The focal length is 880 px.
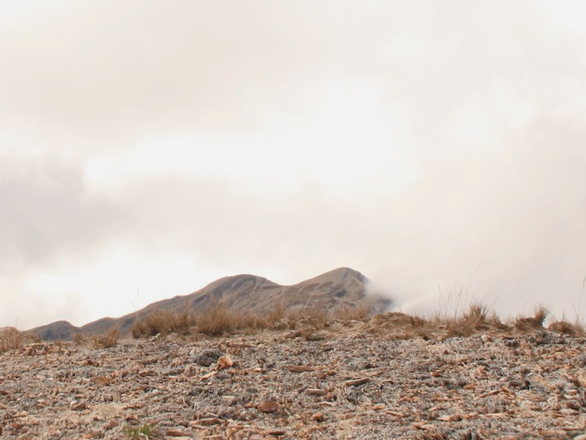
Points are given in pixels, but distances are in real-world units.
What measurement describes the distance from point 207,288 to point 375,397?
2523 centimetres

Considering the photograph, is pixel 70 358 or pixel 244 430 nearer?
pixel 244 430

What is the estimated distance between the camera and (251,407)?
4.05 meters

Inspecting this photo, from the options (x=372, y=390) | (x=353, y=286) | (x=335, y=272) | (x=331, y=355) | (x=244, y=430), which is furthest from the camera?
(x=335, y=272)

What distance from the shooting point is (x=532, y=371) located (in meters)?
4.83

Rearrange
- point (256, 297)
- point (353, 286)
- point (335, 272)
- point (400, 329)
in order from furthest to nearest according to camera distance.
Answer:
point (335, 272) > point (353, 286) > point (256, 297) > point (400, 329)

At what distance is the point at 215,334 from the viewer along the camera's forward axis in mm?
6633

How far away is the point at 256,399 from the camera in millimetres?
4193

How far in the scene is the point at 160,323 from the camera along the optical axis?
22.5ft

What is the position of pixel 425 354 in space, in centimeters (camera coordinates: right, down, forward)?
(74, 76, 539)

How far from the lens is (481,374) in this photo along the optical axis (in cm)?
476

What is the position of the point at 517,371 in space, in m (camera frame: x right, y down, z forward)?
(1.10, 0.75, 4.83)

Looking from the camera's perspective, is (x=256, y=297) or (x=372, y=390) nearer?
(x=372, y=390)

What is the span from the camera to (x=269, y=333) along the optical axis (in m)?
6.65

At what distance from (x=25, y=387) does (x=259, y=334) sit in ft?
8.01

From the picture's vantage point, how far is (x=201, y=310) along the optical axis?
24.4 ft

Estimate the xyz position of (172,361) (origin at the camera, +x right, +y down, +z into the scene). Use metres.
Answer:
(-0.72, 0.83, 5.24)

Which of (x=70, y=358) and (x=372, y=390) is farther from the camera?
(x=70, y=358)

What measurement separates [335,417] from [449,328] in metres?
2.69

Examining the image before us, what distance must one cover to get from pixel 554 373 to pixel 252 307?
12.1 ft

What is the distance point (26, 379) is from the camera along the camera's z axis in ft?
15.5

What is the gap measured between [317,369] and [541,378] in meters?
1.09

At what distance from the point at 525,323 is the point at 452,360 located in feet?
5.34
